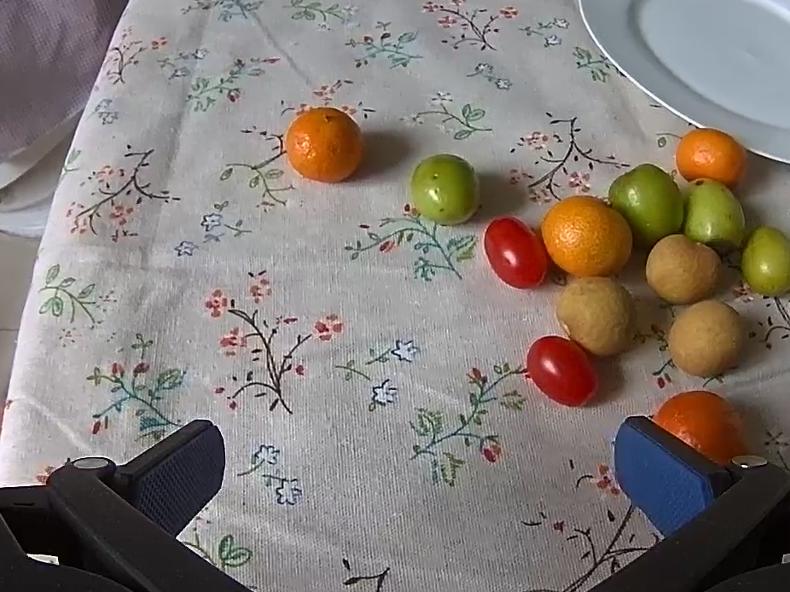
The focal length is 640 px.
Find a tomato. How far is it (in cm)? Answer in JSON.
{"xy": [516, 255], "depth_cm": 23.4}
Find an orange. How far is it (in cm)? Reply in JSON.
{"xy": [322, 143], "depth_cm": 25.6}
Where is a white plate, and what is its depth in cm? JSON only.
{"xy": [716, 36], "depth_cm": 32.6}
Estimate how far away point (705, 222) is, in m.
0.235
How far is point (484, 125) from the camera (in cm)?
29.2
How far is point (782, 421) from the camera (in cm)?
20.5
